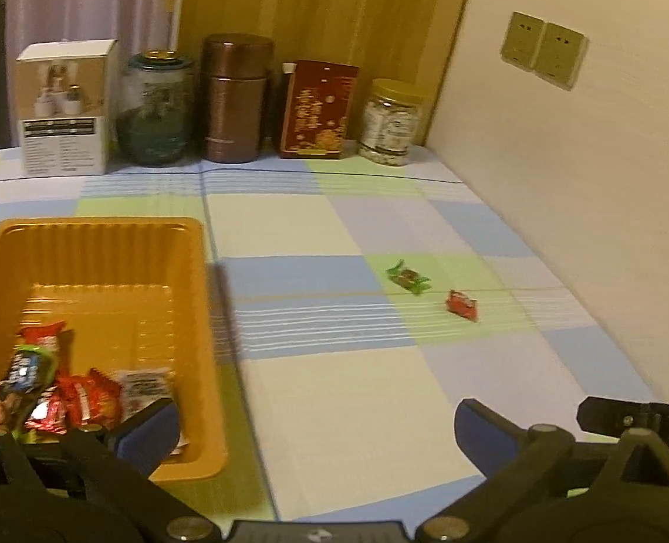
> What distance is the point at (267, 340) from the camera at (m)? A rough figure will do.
about 0.39 m
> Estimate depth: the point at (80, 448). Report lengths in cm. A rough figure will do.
about 8 cm
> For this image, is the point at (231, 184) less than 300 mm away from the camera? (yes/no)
no
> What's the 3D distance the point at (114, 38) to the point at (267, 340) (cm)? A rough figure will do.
about 133 cm
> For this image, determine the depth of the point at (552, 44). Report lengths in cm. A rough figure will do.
about 54 cm
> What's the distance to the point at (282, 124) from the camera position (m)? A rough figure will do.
about 0.67 m
